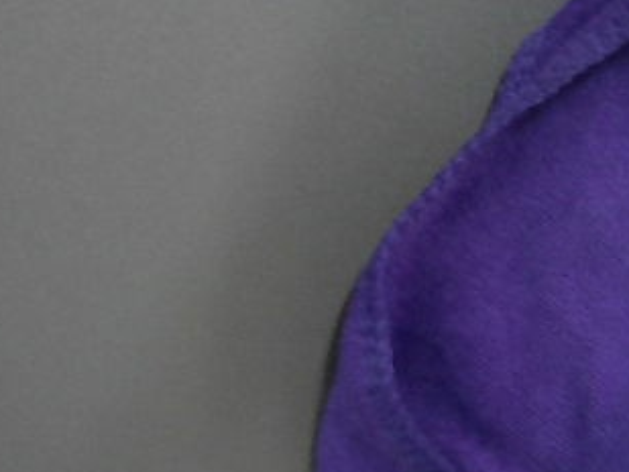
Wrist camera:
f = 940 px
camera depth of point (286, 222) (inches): 7.9
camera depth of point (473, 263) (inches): 7.8
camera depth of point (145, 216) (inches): 7.7
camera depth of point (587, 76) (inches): 7.8
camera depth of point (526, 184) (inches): 7.8
